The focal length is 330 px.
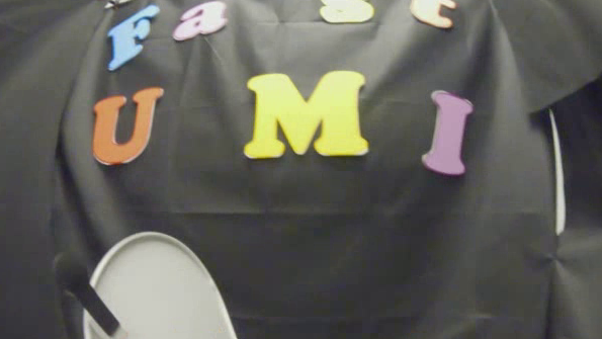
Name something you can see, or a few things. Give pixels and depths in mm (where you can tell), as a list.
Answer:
- toilet lid (166, 320)
- black cloth wall (340, 267): 994 mm

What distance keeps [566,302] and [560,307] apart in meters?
0.039

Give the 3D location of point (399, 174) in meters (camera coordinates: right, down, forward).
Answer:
(0.308, 0.012, 1.002)

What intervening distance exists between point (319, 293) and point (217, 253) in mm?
384

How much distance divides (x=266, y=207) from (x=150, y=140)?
57.1 cm

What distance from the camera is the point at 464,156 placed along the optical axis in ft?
3.215

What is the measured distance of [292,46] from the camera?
113.4cm

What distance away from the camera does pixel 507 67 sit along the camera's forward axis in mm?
930

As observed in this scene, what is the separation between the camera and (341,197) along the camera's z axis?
102.2 centimetres

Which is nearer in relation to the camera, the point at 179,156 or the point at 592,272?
the point at 592,272

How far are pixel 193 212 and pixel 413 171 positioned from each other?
2.479ft

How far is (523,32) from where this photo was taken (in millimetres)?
817

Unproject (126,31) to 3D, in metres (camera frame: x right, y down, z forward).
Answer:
(-0.846, -0.813, 1.266)

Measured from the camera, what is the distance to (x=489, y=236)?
0.911 meters

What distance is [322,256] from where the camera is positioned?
100.6 cm

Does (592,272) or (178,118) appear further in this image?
(178,118)

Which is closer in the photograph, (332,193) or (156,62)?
(332,193)

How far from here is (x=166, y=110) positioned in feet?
3.885
